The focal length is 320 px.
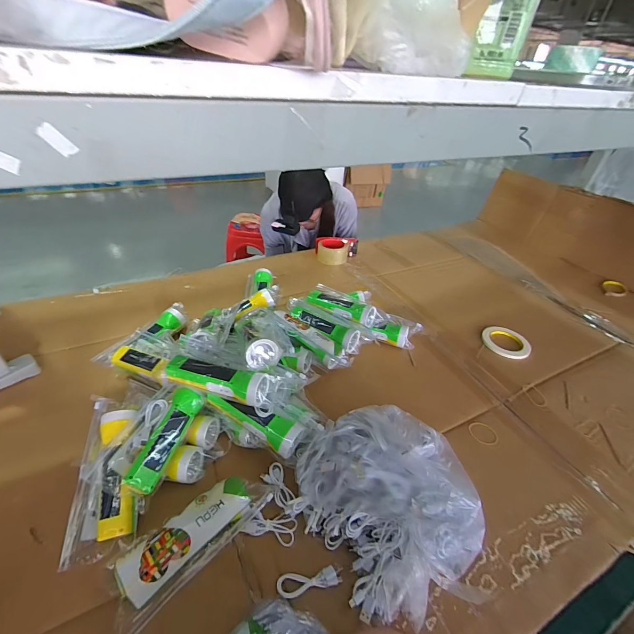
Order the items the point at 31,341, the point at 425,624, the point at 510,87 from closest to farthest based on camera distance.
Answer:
the point at 510,87
the point at 425,624
the point at 31,341

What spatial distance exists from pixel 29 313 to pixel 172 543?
747 millimetres

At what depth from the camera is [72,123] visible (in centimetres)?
16.3

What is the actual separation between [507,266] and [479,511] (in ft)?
3.392

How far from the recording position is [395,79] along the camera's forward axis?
8.77 inches

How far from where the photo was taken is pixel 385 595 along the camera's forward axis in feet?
1.279

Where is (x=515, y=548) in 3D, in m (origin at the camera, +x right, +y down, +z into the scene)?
(0.282, 0.329, 0.450)

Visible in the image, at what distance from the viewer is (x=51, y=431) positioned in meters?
0.550

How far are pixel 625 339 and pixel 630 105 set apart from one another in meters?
0.735

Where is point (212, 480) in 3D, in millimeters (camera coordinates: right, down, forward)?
(-165, 258, 500)

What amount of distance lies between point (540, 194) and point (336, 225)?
0.847 m

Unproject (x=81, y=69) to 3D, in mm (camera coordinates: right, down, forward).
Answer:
(-111, -116, 153)

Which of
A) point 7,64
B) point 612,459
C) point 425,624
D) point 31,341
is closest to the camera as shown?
point 7,64

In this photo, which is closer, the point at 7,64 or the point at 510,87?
the point at 7,64

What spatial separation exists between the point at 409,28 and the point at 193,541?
0.575 m

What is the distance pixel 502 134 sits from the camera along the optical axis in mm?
304

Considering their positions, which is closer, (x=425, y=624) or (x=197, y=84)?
(x=197, y=84)

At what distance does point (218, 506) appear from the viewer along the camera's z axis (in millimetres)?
424

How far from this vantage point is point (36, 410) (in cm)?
58.3

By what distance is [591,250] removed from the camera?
3.699 feet

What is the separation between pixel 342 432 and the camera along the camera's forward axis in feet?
1.560

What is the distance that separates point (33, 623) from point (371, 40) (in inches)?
26.78

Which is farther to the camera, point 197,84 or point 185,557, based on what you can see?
point 185,557
